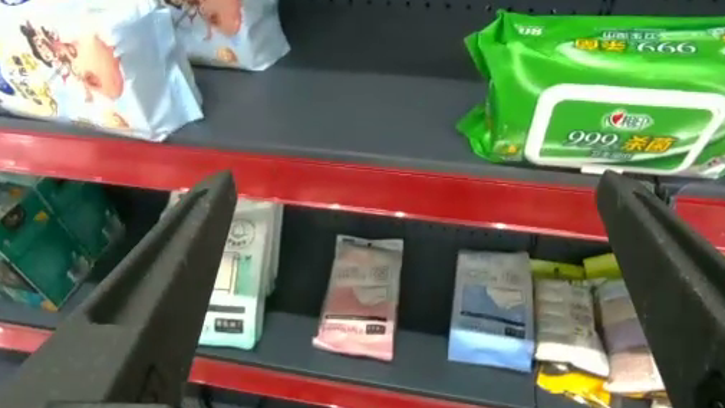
### Can you tell me which is farther away, the cartoon-print packs at (58, 39) or the green wipes pack at (639, 91)?
cartoon-print packs

### Can you tell me which is farther away, the surface at (574, 276) or the surface at (62, 358)?
surface at (574, 276)

### Can you tell me which is farther away, the surface at (378, 394) or the surface at (52, 385)?
surface at (378, 394)

